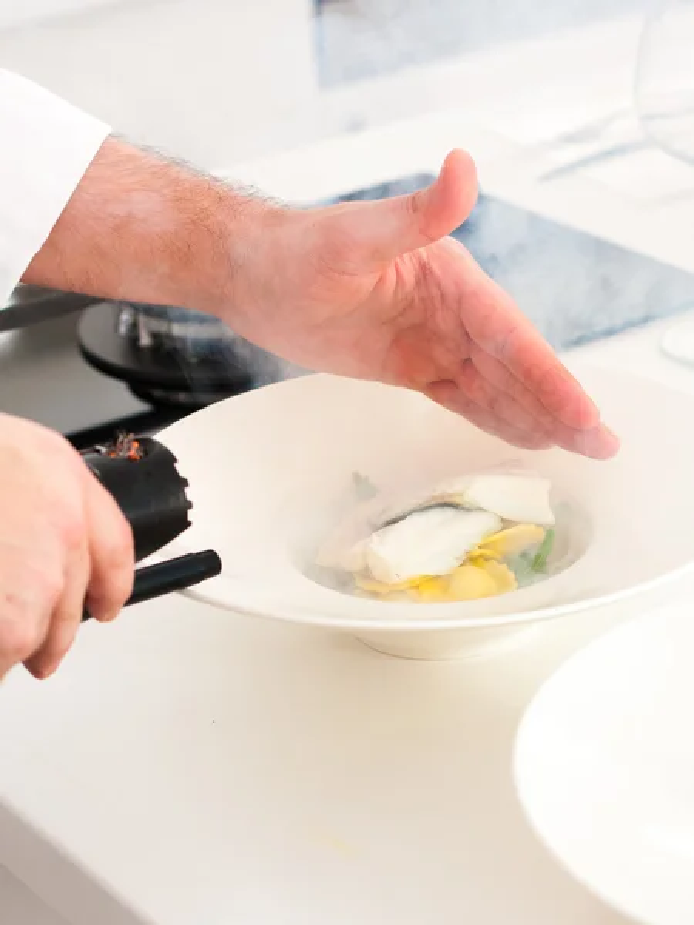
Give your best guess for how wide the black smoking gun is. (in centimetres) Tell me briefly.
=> Approximately 6.4 cm.
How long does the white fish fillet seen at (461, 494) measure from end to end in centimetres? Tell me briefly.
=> around 11.5 cm
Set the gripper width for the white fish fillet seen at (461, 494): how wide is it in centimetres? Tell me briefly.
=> Close to 4.0 cm.
